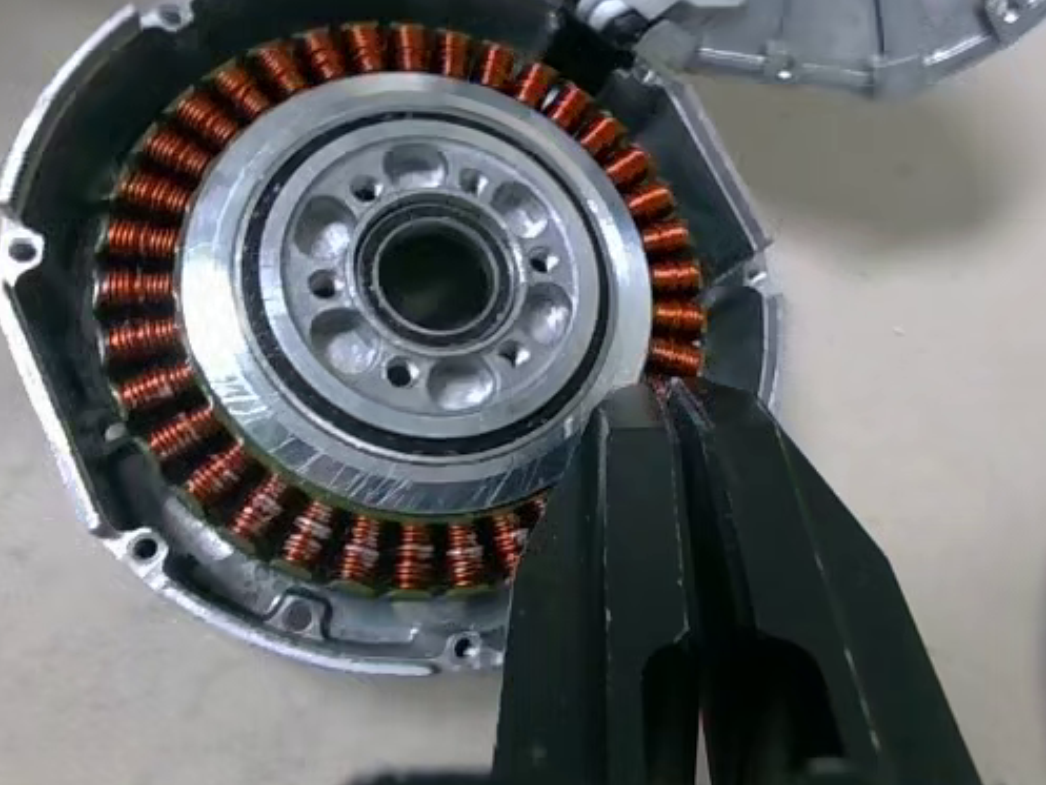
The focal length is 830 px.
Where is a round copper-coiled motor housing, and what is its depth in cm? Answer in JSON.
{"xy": [354, 219], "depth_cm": 10.4}
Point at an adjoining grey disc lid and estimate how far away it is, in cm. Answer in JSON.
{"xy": [882, 24], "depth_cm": 11.8}
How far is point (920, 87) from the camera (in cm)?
12.1
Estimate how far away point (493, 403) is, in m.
0.106
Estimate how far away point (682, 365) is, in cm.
11.5
